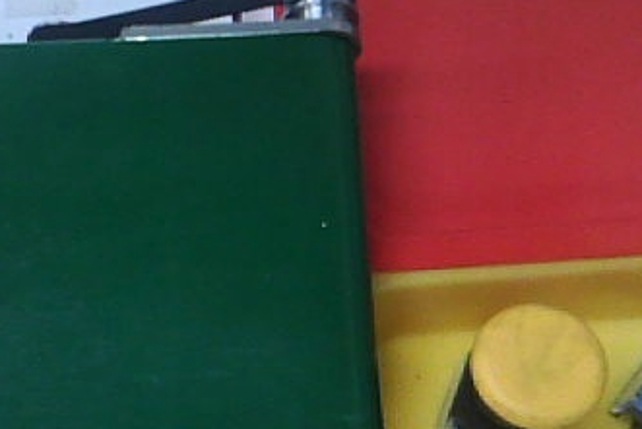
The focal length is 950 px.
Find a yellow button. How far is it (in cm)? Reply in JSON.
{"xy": [538, 362], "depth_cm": 27.5}
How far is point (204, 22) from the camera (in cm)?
33.3
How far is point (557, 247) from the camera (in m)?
0.335
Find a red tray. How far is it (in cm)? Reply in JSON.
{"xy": [590, 70], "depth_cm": 39.1}
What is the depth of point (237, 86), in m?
0.313
